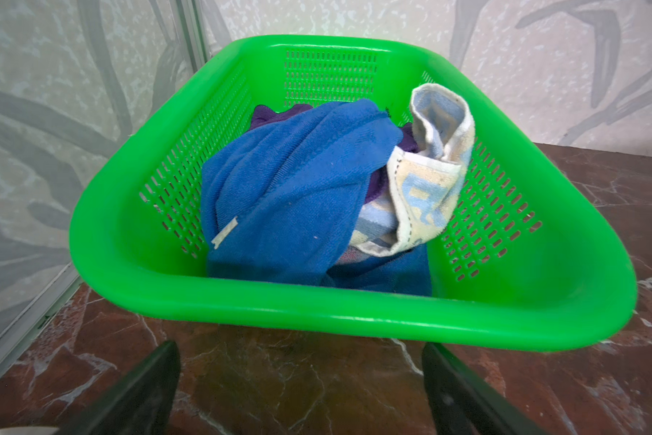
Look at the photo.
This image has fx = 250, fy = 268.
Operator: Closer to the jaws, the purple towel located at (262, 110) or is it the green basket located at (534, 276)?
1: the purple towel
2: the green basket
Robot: 2
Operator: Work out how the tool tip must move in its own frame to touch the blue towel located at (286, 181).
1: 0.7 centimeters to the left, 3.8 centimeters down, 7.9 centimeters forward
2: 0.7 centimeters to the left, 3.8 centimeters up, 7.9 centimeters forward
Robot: 2
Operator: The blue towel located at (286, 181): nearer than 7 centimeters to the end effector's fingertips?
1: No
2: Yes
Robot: 1
